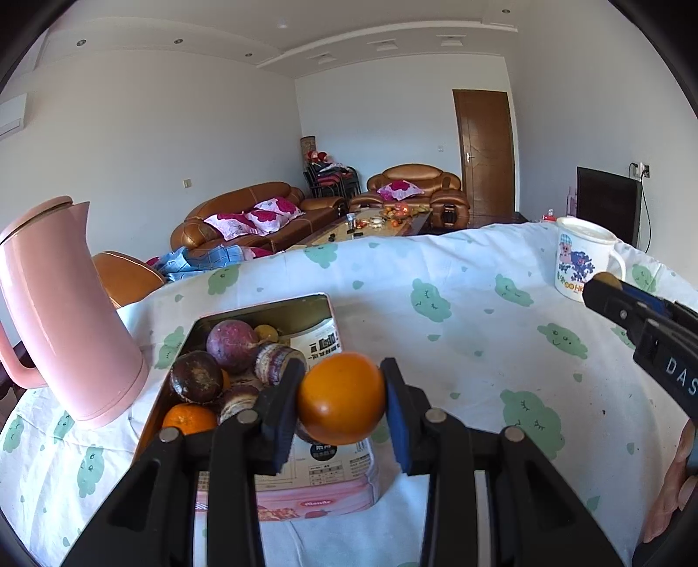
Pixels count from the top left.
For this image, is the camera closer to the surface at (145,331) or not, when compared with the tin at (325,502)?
Nope.
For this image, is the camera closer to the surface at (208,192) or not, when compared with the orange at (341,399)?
Nope.
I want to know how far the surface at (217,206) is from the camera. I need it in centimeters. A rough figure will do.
244 cm.
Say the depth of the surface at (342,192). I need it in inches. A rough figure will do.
148 in.
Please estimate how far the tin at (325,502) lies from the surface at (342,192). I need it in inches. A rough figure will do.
158 in.
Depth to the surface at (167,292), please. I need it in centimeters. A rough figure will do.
32 cm.
